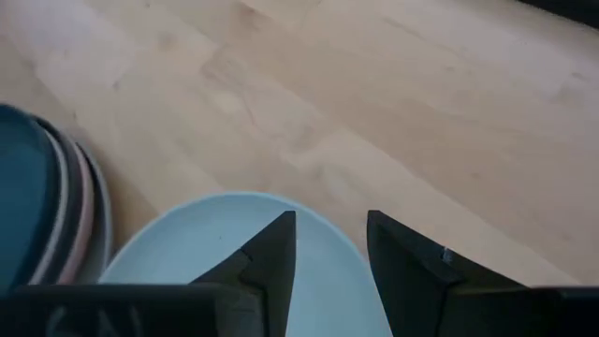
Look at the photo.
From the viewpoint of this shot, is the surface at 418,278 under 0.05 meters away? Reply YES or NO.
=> NO
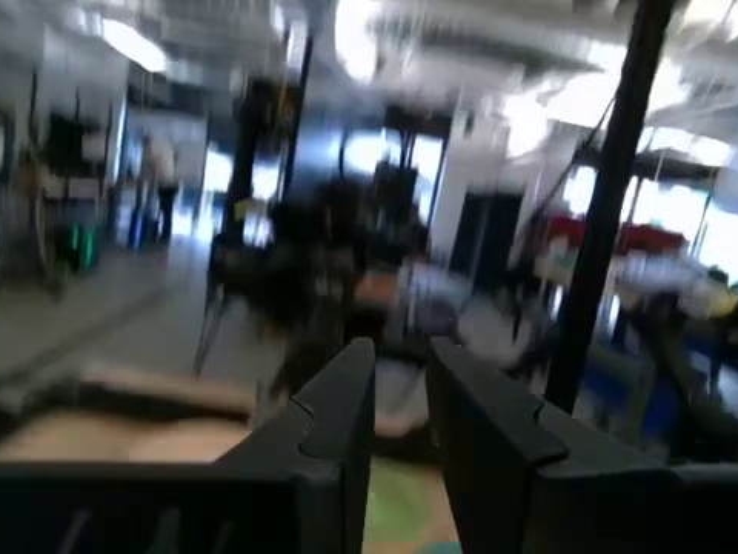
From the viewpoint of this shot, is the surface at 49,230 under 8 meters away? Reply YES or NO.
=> YES
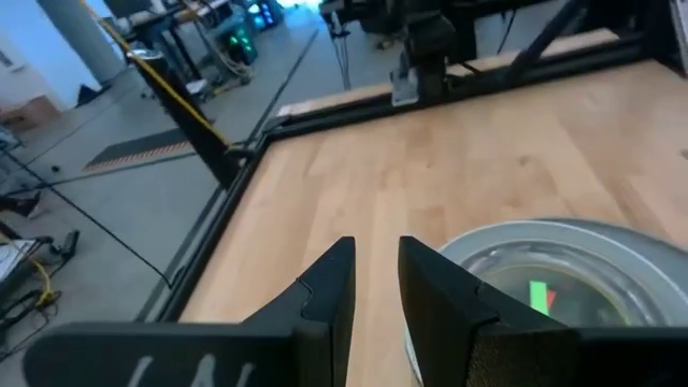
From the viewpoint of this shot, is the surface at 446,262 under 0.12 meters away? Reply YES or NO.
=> YES
